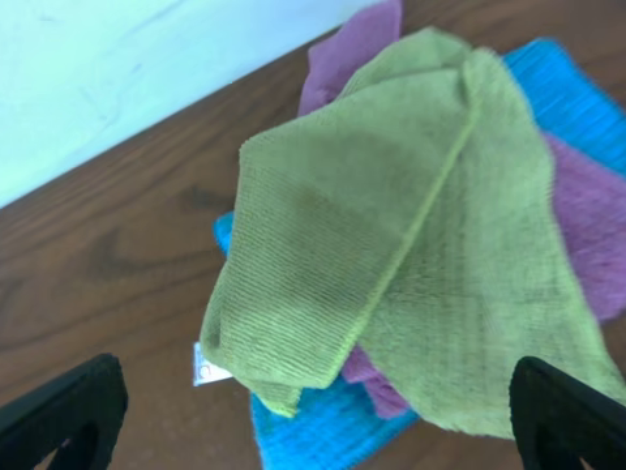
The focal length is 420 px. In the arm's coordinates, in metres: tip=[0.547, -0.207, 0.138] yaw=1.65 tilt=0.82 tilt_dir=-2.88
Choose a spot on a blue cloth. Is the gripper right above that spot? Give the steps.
Blue cloth: pixel (334, 435)
Spot straight below the gripper: (359, 394)
Offset right in the image ≈ -0.013 m
Offset up in the image ≈ -0.019 m
Image right, in the arm's axes = (cos(yaw), sin(yaw)) = (cos(1.65), sin(1.65)) = (-0.079, 0.997)
Image up, in the arm's axes = (-sin(yaw), cos(yaw)) = (-0.997, -0.079)
Move = offset right × image right + offset up × image up = -0.013 × (-0.079, 0.997) + (-0.019) × (-0.997, -0.079) = (0.020, -0.011) m
New position = tip + move = (0.547, -0.207) + (0.020, -0.011) = (0.567, -0.218) m
Distance to move = √(0.020² + (-0.011)²) = 0.023 m
Lined up (within 0.02 m)? 0.023 ≥ 0.02, so no
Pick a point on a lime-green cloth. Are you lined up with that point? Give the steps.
Lime-green cloth: pixel (398, 256)
Spot straight below the gripper: (359, 394)
Offset right in the image ≈ 0.022 m
Offset up in the image ≈ 0.053 m
Image right, in the arm's axes = (cos(yaw), sin(yaw)) = (cos(1.65), sin(1.65)) = (-0.079, 0.997)
Image up, in the arm's axes = (-sin(yaw), cos(yaw)) = (-0.997, -0.079)
Move = offset right × image right + offset up × image up = 0.022 × (-0.079, 0.997) + 0.053 × (-0.997, -0.079) = (-0.055, 0.018) m
New position = tip + move = (0.547, -0.207) + (-0.055, 0.018) = (0.492, -0.189) m
Distance to move = √((-0.055)² + 0.018²) = 0.058 m
Lined up (within 0.02 m)? 0.058 ≥ 0.02, so no
